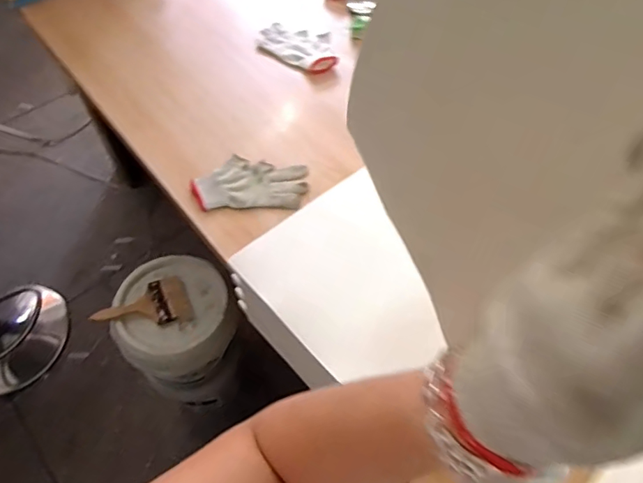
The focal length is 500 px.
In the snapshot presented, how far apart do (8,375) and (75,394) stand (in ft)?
0.72

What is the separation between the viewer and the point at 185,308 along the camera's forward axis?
1.08 meters

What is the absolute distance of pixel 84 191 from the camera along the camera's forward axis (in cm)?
181.4

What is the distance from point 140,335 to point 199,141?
0.43 meters

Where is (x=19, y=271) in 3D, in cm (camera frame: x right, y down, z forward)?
(-96.8, 9.7, 161.6)

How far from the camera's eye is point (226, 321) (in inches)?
42.54

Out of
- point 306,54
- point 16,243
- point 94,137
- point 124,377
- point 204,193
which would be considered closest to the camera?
point 204,193

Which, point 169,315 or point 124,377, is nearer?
point 169,315

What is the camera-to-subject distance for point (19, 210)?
1.73 metres

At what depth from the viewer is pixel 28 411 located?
1427 mm

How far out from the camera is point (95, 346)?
1.51 metres

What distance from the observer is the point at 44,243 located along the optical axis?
1.68 m

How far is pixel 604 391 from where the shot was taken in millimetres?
164

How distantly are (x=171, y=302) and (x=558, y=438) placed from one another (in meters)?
0.98

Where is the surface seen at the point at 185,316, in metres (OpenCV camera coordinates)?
(-0.292, 0.160, 1.080)

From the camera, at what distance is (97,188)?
1.83 meters

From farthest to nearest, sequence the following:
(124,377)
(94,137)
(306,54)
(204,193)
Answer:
(94,137) → (124,377) → (306,54) → (204,193)

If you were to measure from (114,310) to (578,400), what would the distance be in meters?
1.05

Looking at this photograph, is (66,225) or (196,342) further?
(66,225)

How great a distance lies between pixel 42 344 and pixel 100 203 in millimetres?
535

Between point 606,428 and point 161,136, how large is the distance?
0.88m

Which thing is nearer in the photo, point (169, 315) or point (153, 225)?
point (169, 315)

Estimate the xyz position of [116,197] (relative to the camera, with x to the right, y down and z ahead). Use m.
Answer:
(-0.743, -0.160, 1.824)
